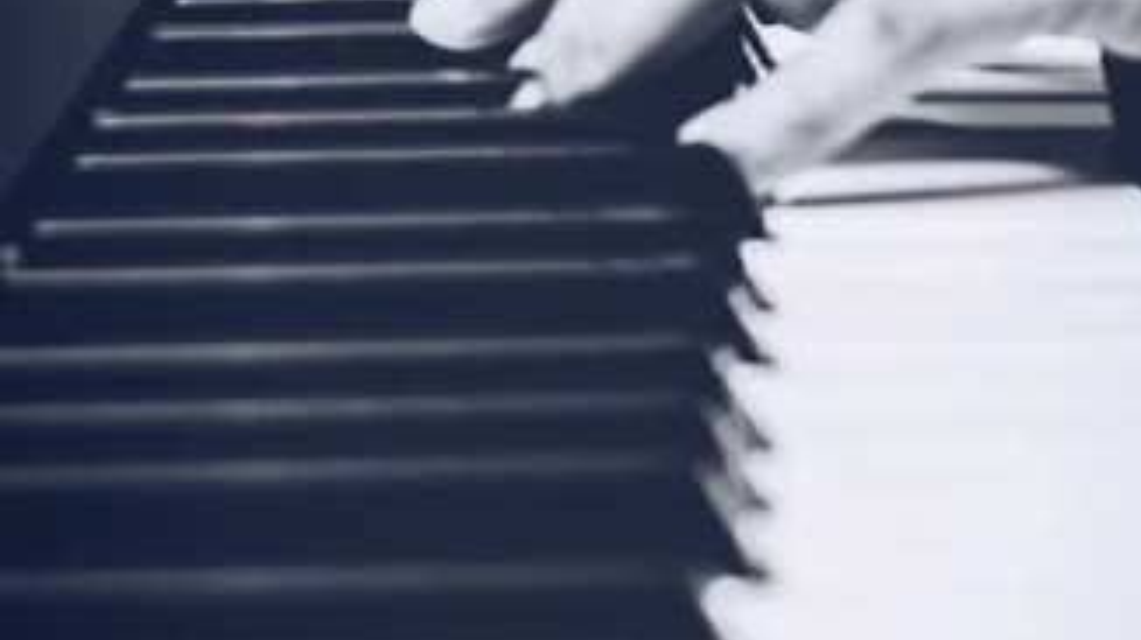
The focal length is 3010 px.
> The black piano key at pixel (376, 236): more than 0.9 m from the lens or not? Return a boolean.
false
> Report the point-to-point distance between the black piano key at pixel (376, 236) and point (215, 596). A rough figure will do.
0.07 m
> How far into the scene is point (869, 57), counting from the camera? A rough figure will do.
0.40 m
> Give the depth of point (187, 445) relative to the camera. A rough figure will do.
0.36 m
